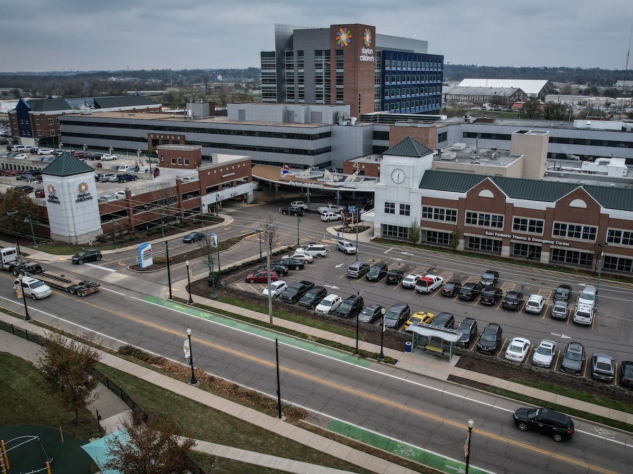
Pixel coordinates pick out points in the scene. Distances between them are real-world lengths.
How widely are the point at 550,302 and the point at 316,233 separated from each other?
3241 cm

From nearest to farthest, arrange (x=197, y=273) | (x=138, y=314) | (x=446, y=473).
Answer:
(x=446, y=473), (x=138, y=314), (x=197, y=273)

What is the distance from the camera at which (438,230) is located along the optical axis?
62.8 meters

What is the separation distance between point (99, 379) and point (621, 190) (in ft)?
175

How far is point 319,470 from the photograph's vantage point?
25.5 metres

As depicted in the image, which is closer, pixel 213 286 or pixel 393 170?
pixel 213 286

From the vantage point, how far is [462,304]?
46.4 meters

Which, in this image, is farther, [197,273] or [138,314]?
[197,273]

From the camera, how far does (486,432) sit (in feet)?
92.4

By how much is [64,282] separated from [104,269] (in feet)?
17.2

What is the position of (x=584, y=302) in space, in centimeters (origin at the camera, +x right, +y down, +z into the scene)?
(2413, 588, 4389)

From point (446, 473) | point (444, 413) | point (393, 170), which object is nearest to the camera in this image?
point (446, 473)

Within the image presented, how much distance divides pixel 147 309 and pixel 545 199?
143 ft

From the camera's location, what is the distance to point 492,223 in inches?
2320

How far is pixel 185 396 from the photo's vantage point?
3189cm

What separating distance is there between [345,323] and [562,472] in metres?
20.5

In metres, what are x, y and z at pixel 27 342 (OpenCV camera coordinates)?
(-21.80, 7.99, 38.87)

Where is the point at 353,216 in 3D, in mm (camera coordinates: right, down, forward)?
(5630, -3115, 74688)

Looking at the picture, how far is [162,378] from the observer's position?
34.0 m

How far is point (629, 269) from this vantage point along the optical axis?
52.9 metres

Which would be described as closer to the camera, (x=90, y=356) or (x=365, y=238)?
(x=90, y=356)

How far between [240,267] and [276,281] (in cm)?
607

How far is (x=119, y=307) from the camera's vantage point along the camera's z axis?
4570 centimetres
